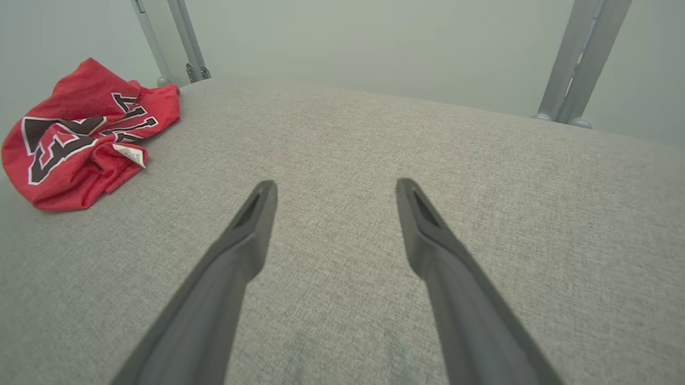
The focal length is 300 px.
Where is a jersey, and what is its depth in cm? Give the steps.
Location: (82, 147)
Edges: (25, 198), (141, 85)
Apparent size = √((141 - 25)² + (198 - 85)²) = 162 px
Real size ≈ 16.0 cm
Distance from the camera = focal length · real size / apparent size = 300 · 16.0 / 162 = 29.6 cm
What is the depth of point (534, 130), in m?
0.31
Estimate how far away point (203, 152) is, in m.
0.32
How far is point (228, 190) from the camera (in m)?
0.26
